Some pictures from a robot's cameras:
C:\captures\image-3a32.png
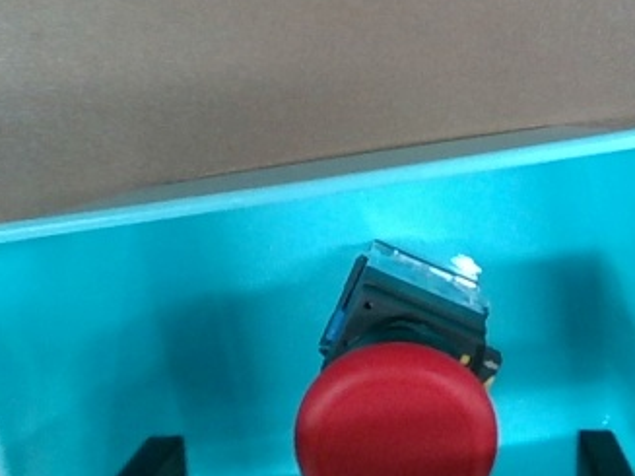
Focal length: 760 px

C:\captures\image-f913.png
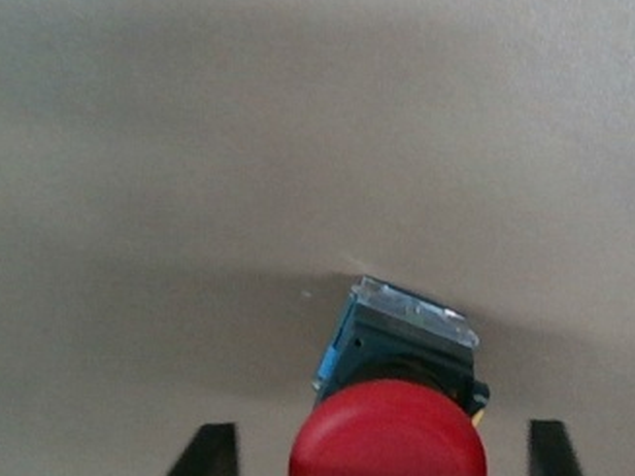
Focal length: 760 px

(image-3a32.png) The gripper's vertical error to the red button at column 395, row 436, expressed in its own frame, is 11 mm up.
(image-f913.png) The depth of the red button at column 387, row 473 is 155 mm.
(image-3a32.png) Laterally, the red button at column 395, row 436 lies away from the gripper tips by 3 mm right.
